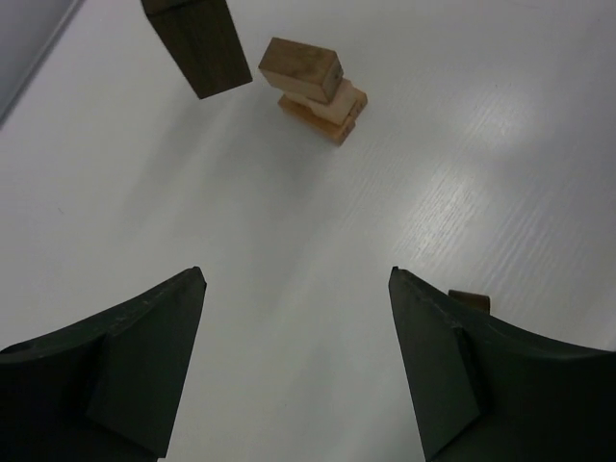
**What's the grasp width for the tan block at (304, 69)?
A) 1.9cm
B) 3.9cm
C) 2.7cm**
B

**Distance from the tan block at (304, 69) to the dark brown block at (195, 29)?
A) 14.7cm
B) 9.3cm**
A

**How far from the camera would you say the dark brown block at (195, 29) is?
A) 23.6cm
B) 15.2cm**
B

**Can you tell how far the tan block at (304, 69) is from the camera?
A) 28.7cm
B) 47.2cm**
A

